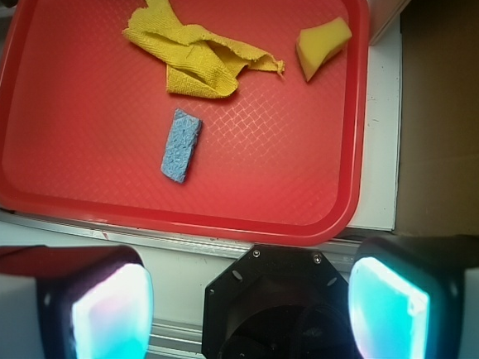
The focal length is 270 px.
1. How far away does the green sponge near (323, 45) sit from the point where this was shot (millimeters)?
265 mm
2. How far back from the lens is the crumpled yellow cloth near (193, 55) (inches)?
10.5 in
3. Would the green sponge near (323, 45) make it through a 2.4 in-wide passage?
Yes
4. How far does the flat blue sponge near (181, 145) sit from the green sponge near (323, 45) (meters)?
0.172 m
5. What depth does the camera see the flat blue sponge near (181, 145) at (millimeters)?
273 mm
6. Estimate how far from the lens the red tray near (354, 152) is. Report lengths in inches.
10.8 in
